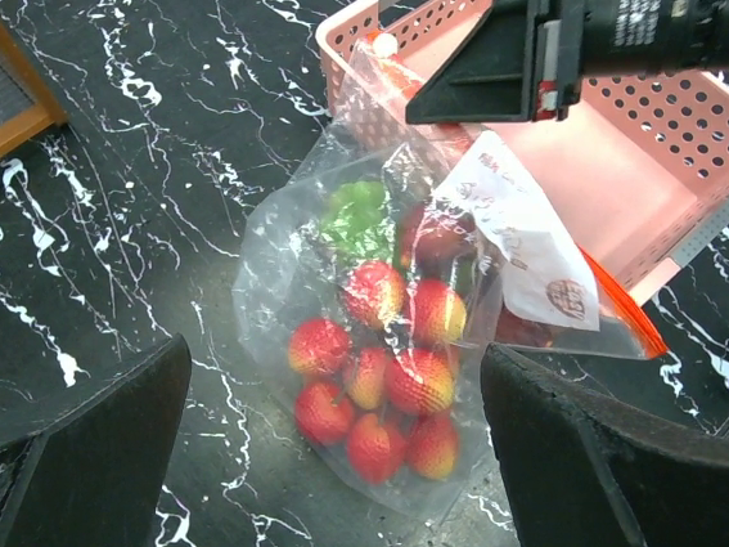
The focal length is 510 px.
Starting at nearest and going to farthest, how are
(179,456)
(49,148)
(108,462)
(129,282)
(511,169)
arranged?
(108,462) < (511,169) < (179,456) < (129,282) < (49,148)

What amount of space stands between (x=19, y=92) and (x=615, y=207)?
1.725 ft

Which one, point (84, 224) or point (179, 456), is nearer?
point (179, 456)

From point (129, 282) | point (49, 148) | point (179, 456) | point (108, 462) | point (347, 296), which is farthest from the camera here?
point (49, 148)

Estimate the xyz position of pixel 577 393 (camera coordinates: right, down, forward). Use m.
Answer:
(0.043, 0.024, 0.102)

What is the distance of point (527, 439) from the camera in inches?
4.31

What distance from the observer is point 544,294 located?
0.901ft

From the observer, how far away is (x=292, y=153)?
0.430 meters

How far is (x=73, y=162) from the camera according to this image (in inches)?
16.21

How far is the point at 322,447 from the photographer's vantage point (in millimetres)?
315

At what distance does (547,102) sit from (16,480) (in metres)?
0.276

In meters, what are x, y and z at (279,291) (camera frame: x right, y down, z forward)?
(-0.056, 0.012, 0.330)

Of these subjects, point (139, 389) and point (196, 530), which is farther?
point (196, 530)

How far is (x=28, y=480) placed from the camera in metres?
0.070

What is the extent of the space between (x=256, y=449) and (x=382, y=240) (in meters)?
0.168

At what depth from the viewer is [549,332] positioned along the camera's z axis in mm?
298

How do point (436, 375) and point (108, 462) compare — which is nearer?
point (108, 462)

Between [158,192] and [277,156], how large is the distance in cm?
10.2

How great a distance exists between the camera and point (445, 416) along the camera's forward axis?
0.287 m

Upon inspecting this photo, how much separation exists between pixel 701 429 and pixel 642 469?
37.4 centimetres

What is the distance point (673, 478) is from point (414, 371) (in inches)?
8.36

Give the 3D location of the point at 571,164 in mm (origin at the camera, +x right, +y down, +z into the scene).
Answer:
(177, -93, 443)

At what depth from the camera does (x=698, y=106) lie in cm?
40.0
